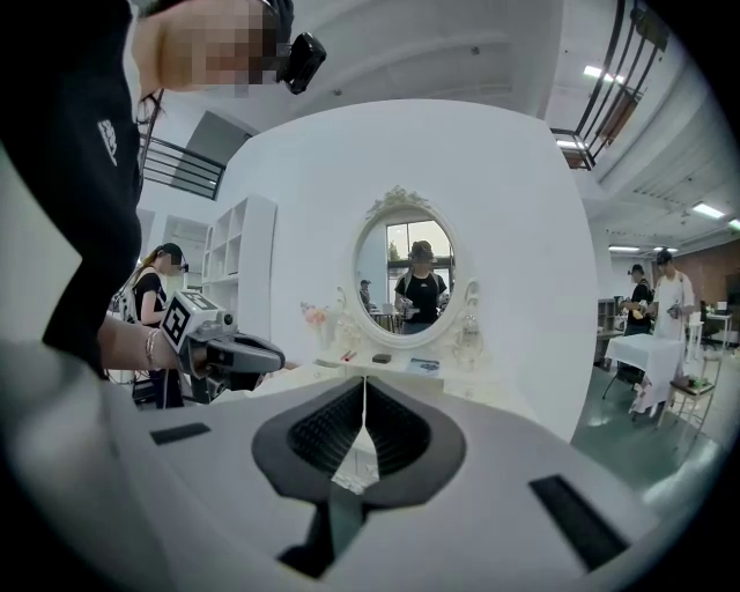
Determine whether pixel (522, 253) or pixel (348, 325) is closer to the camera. When pixel (522, 253) and pixel (348, 325) are compared by distance to the camera, the closer is pixel (522, 253).
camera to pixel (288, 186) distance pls In camera coordinates, pixel (288, 186) has a depth of 49.2 inches.
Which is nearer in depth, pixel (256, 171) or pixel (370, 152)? Of pixel (370, 152) and pixel (256, 171), the one nearer the lens is pixel (370, 152).
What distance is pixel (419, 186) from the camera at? Pixel (419, 186) lies at roughly 29.7 inches from the camera.
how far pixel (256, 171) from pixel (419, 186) The distance from pixel (256, 171) to pixel (419, 186) is 80.9 inches.
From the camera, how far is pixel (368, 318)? From the lens, pixel (368, 318) is about 31.7 inches away.
